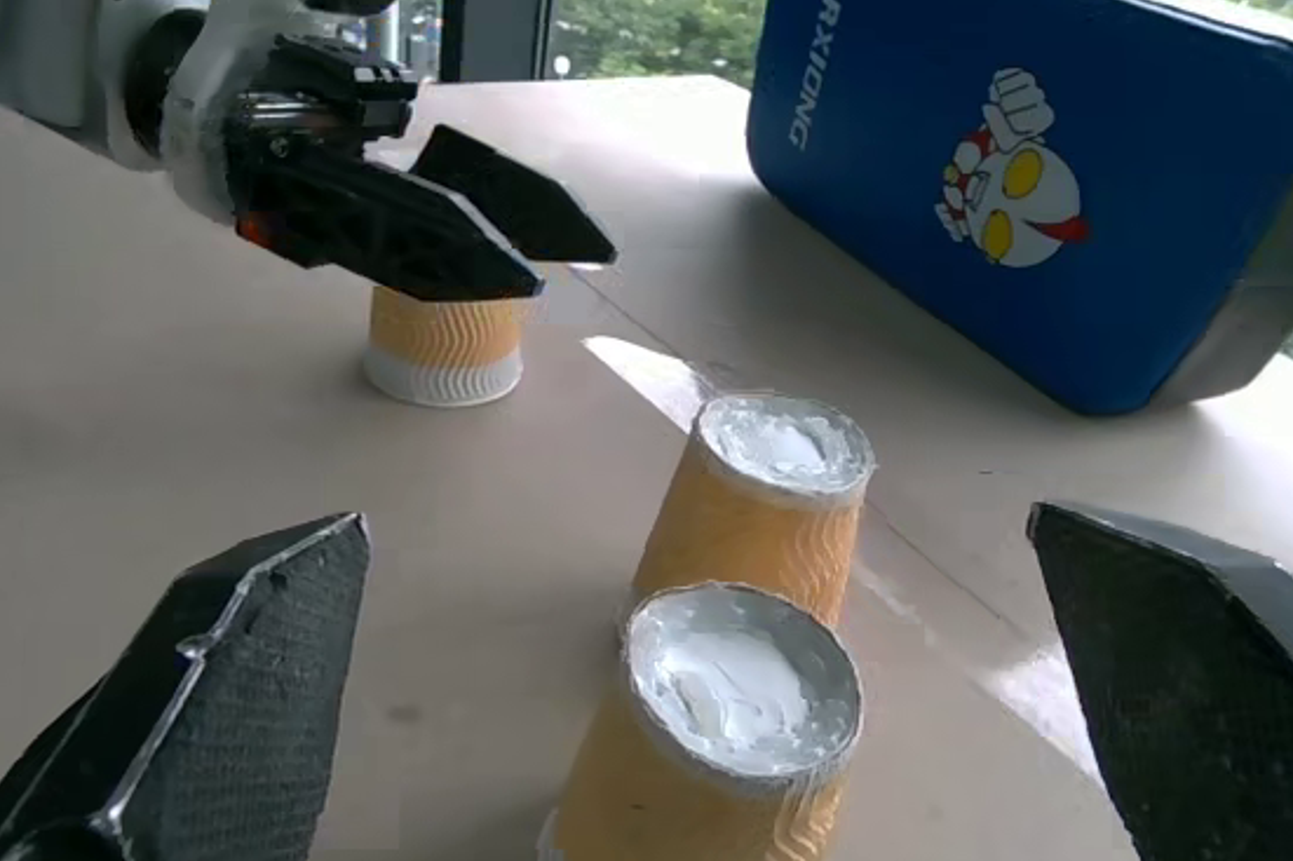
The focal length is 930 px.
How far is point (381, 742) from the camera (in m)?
0.267
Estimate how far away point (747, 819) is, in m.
0.187
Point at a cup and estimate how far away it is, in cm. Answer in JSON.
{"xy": [688, 829], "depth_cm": 19.3}
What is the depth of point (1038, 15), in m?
0.443
